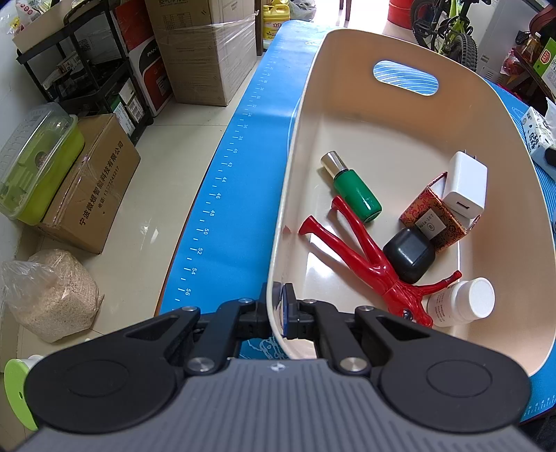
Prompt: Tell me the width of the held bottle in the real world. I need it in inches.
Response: not visible

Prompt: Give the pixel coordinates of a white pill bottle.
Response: (462, 303)

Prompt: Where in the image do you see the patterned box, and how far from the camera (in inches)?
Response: (438, 219), 7.6 inches

